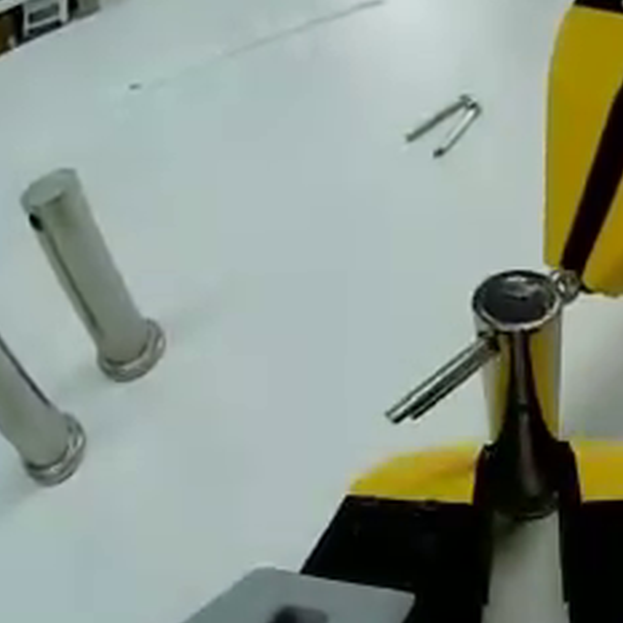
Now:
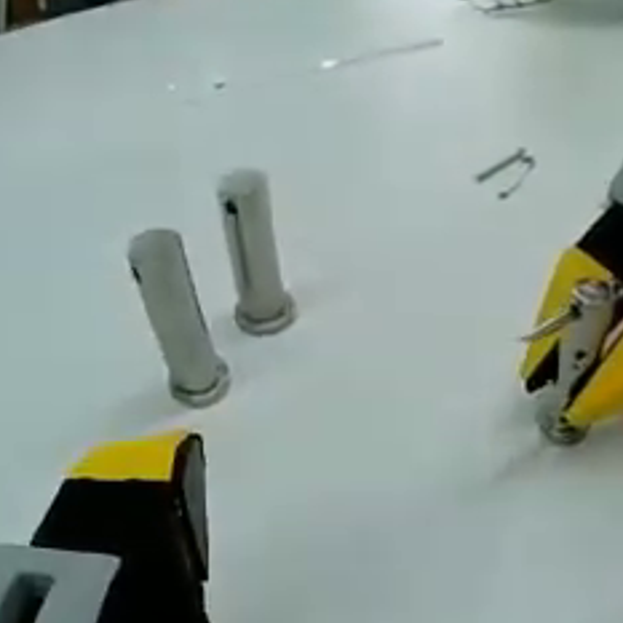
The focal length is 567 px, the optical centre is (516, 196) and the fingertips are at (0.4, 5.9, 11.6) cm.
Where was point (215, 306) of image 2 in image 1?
[71, 353]
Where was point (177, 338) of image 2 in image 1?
out of view
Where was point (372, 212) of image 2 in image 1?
[278, 199]
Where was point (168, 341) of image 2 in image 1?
out of view
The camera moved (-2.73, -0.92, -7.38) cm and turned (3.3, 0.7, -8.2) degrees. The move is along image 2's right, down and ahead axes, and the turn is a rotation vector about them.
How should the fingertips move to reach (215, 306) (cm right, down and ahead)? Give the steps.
Match in image 1: (71, 353)
Lens distortion: too large to triangulate
Depth: about 21.9 cm
Right of the camera: about -13.1 cm
Down from the camera: about 4.8 cm
From the fingertips = (right, down, depth) - fingertips = (-13.1, 4.8, 21.9) - (0.4, 5.9, 11.6) = (-13.5, -1.1, 10.3) cm
If I closed now, would that point be between the fingertips? no
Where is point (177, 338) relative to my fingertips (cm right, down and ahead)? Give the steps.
Match in image 1: out of view, so can't triangulate
Depth: about 16.1 cm
Right of the camera: about -11.3 cm
Down from the camera: about 4.8 cm
From the fingertips = (right, down, depth) - fingertips = (-11.3, 4.8, 16.1) - (0.4, 5.9, 11.6) = (-11.7, -1.1, 4.5) cm
If I closed now, would that point be between the fingertips? no
